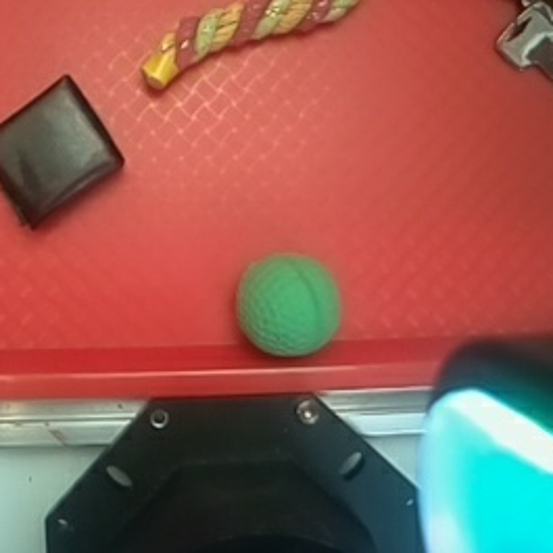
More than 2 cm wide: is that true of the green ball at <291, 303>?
yes
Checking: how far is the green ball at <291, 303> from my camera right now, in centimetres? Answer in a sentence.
The green ball at <291, 303> lies at roughly 25.2 cm from the camera.
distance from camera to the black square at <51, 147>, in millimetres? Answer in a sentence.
Along the camera's viewing axis, the black square at <51, 147> is 281 mm out.
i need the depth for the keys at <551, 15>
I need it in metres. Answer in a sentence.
The camera sees the keys at <551, 15> at a depth of 0.297 m.
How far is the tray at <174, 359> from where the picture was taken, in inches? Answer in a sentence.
Looking through the camera, the tray at <174, 359> is about 11.0 in away.
